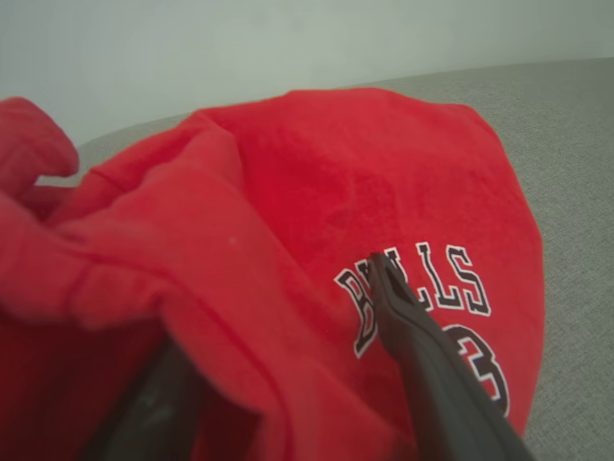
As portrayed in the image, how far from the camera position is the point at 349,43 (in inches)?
14.31

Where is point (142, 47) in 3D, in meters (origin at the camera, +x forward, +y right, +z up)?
(0.307, -0.153, 0.170)

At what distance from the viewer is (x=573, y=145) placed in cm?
28.0

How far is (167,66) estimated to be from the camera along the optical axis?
32.6 cm

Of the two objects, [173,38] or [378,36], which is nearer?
[173,38]

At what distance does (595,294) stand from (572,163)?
0.137 metres

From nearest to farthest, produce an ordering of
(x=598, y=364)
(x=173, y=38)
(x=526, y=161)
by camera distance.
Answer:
(x=598, y=364), (x=526, y=161), (x=173, y=38)

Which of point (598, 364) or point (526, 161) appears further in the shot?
point (526, 161)

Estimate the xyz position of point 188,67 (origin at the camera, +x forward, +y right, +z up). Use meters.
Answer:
(0.332, -0.119, 0.164)

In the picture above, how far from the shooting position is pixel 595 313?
17.4cm

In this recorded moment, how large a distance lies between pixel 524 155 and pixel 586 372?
0.606 feet

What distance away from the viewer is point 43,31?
273mm

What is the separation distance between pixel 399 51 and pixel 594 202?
0.881 ft

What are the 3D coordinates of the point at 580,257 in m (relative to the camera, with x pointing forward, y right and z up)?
(0.200, 0.184, -0.018)

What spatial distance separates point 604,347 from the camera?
6.32 inches

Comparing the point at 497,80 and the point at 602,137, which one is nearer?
the point at 602,137

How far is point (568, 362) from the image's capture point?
156mm

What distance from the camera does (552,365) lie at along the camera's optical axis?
6.11 inches

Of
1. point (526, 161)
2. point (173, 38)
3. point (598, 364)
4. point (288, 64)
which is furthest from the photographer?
point (288, 64)

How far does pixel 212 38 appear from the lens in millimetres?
320

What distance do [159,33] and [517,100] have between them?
0.351 meters

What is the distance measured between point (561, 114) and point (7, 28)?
19.85 inches

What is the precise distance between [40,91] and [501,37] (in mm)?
524
